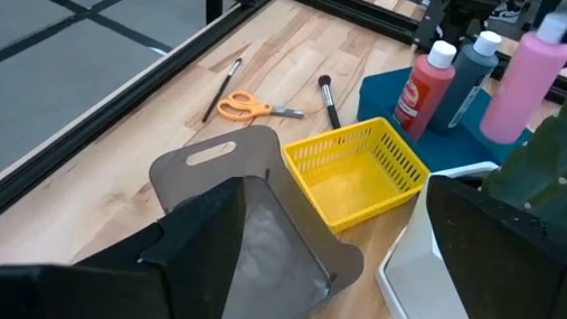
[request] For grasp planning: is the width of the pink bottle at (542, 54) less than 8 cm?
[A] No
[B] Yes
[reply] B
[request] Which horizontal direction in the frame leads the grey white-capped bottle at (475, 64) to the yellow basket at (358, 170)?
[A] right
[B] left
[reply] B
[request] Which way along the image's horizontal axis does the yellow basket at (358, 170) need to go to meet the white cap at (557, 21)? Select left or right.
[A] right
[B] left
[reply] A
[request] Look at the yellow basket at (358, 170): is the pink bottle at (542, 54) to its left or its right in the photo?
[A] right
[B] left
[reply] A
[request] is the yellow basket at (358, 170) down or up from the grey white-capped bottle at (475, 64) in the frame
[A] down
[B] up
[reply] A
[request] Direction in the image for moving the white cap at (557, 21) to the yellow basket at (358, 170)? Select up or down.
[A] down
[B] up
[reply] A
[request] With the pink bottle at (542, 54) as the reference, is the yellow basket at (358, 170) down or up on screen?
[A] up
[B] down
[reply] B
